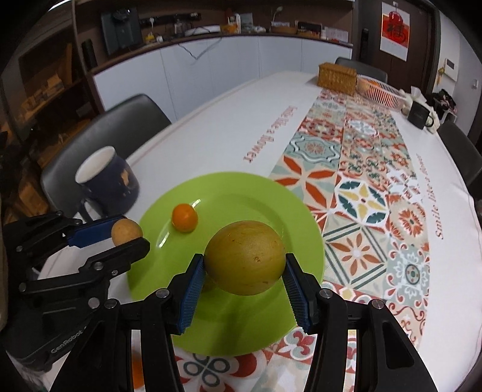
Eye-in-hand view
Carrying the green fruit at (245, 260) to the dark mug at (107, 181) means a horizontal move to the left in the frame.
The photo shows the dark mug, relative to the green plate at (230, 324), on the left.
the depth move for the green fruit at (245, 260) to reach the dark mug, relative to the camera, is farther
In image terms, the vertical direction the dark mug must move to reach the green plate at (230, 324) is down.
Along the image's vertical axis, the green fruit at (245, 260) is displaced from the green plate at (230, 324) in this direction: up.
